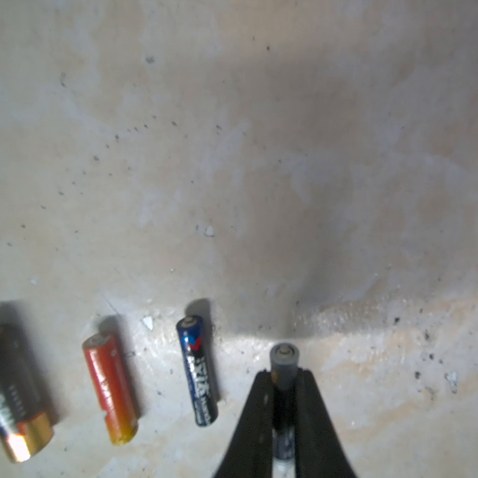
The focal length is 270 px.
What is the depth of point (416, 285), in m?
0.108
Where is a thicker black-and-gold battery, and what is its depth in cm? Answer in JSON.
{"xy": [4, 389], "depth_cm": 9.7}
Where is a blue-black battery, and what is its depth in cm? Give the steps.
Position in the image: (198, 372)
Edges: (188, 315), (205, 426)
Apparent size = √((205 - 188)² + (426 - 315)²) = 112 px
Real size ≈ 4.4 cm
Depth = focal length · real size / apparent size = 270 · 4.4 / 112 = 10.6 cm
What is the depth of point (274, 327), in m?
0.109
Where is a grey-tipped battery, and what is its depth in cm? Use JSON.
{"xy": [283, 357], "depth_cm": 8.3}
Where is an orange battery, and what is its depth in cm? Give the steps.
Position in the image: (109, 387)
Edges: (96, 333), (129, 441)
Apparent size = √((129 - 96)² + (441 - 333)²) = 113 px
Real size ≈ 4.4 cm
Depth = focal length · real size / apparent size = 270 · 4.4 / 113 = 10.5 cm
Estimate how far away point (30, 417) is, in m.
0.102
